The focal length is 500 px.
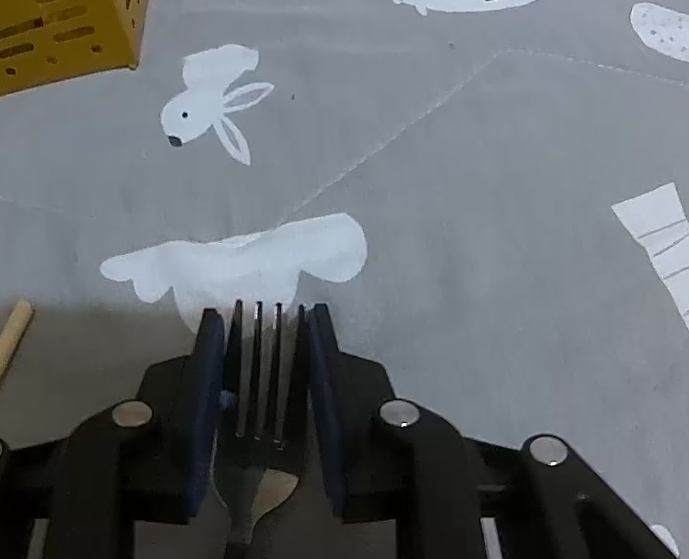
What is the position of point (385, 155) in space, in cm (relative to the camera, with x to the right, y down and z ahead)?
(1.4, -4.1, 16.1)

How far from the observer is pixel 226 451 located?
0.382 ft

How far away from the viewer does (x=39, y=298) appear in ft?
0.442

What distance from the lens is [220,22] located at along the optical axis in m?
0.193

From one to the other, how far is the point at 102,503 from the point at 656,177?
0.192m

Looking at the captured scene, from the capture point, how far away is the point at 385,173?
158 millimetres

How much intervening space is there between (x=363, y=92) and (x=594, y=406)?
0.132 m

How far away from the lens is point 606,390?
0.126m

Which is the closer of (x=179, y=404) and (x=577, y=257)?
(x=179, y=404)

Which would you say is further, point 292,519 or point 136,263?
point 136,263

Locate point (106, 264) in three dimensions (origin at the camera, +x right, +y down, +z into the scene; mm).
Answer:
(-73, -3, 141)

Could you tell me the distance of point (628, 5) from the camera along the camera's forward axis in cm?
21.0

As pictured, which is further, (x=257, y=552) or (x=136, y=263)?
(x=136, y=263)

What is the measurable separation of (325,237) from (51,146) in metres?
0.113

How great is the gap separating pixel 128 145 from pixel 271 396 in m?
0.108

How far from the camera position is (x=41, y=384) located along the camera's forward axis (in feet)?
0.403

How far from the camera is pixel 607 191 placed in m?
0.155

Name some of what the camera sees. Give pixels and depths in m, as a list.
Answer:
- metal fork (257, 435): 0.117 m
